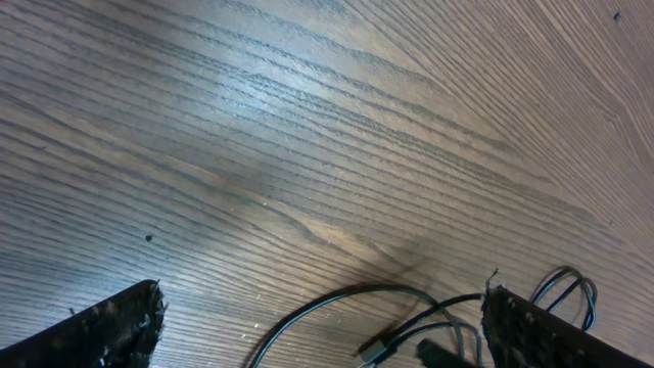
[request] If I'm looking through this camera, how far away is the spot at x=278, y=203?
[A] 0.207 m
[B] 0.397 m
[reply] A
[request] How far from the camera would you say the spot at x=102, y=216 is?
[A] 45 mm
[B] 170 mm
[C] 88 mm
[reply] B
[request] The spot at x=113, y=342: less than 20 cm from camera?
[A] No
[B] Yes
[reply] B
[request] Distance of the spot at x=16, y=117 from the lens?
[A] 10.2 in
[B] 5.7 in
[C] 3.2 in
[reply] B
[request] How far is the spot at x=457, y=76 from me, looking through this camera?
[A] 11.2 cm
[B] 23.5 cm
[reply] B
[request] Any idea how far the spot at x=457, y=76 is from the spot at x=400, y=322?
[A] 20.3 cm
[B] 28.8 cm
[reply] A
